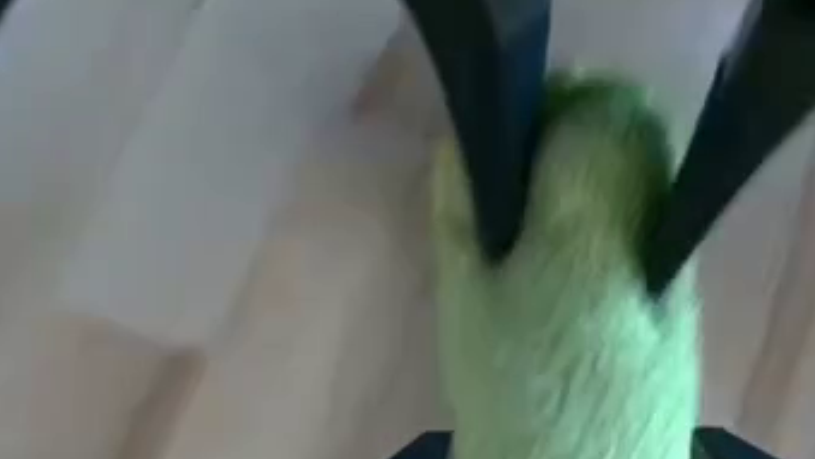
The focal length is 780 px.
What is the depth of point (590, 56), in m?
0.198
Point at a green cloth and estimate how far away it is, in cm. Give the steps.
Location: (570, 359)
Endpoints: (455, 427), (695, 416)
Span in pixels = sqrt((695 - 455)**2 + (427 - 416)**2) = 240 px
Physical span ~ 5.0 cm
Distance from the camera = focal length * physical span / span in pixels = 780 * 5.0 / 240 = 16.2 cm
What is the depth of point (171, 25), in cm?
20.5
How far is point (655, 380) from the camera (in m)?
0.159
